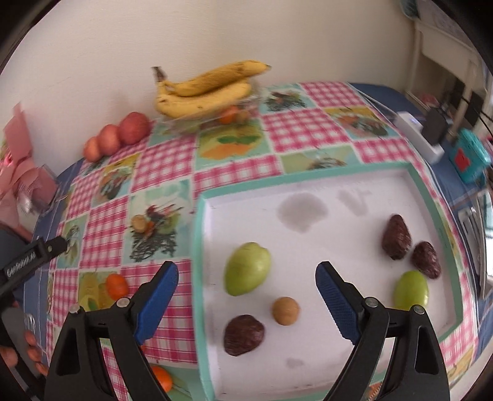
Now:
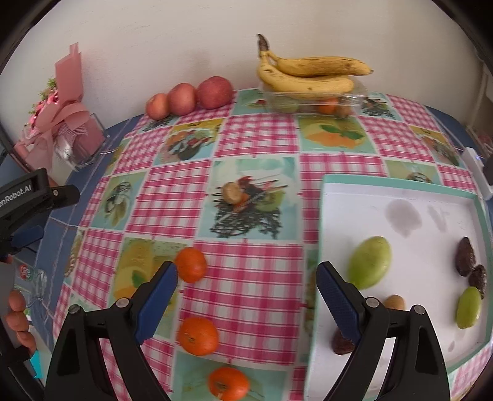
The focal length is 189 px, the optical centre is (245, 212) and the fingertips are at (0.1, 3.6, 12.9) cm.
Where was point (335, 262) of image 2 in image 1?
[220, 270]
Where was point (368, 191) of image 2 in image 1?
[256, 195]
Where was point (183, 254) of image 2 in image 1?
[108, 280]
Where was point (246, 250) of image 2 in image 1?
[153, 269]
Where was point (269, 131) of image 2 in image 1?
[172, 158]
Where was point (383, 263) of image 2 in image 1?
[255, 268]
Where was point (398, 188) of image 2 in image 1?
[289, 183]
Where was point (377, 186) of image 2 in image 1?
[262, 188]
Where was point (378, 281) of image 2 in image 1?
[257, 286]
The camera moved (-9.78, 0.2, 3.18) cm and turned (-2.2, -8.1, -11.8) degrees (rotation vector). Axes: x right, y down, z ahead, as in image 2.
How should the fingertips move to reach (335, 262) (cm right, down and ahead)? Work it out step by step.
In image 1: (220, 270)
Lens distortion: too large to triangulate
Depth by eye ≈ 16.6 cm
Right of the camera ≈ 8.8 cm
Down from the camera ≈ 4.9 cm
From the fingertips = (right, down, depth) − fingertips = (8.8, 4.9, 16.6) − (0.1, 3.6, 12.9) = (8.7, 1.3, 3.7) cm
If I closed now, would that point be between the fingertips? no
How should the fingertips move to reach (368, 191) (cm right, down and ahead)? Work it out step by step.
In image 1: (256, 195)
Lens distortion: too large to triangulate
Depth by eye ≈ 18.8 cm
Right of the camera ≈ 14.4 cm
Down from the camera ≈ -2.4 cm
From the fingertips = (right, down, depth) − fingertips = (14.4, -2.4, 18.8) − (0.1, 3.6, 12.9) = (14.3, -6.0, 5.9) cm
If I closed now, would that point be between the fingertips? no
